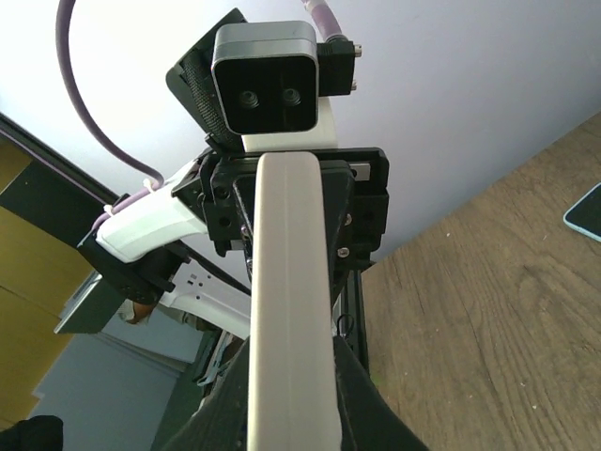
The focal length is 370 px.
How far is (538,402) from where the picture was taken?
384 millimetres

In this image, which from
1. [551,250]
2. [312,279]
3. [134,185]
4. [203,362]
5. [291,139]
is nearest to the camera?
[312,279]

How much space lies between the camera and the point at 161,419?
3144 millimetres

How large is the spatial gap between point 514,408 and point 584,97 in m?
0.539

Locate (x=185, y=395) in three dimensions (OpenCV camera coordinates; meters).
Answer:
(-0.951, 1.424, 3.055)

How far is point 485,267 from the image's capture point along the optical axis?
550mm

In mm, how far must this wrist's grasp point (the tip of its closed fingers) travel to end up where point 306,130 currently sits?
118

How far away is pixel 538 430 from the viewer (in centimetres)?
36.9

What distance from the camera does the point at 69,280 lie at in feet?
10.891

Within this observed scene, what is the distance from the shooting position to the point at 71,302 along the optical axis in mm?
3184

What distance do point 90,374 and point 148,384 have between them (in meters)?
0.487

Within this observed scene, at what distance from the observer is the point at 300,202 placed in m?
0.083

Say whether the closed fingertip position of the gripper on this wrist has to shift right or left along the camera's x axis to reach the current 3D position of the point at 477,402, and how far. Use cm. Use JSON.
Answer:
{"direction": "right", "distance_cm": 21.2}

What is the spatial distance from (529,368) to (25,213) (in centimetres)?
103.4

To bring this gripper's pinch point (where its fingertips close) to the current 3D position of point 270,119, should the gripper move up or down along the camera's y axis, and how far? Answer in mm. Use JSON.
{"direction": "up", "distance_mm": 84}

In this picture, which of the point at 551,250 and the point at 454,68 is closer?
the point at 551,250

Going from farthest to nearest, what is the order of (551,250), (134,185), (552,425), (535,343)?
1. (134,185)
2. (551,250)
3. (535,343)
4. (552,425)

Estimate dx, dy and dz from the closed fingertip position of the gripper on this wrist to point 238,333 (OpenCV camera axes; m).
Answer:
(-0.090, 0.123, 0.439)

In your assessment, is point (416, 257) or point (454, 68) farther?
point (416, 257)

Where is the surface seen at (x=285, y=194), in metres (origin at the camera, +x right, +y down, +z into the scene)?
(-0.003, -0.007, 0.084)

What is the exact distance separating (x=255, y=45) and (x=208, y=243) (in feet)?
2.493

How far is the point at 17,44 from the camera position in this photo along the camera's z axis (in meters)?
0.641

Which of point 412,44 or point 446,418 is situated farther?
point 412,44

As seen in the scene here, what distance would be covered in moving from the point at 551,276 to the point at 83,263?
383.6cm

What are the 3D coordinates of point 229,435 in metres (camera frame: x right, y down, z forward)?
(-0.012, 0.036, 0.061)

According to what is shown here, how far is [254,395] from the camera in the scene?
6.4 centimetres

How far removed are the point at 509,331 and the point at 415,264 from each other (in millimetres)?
233
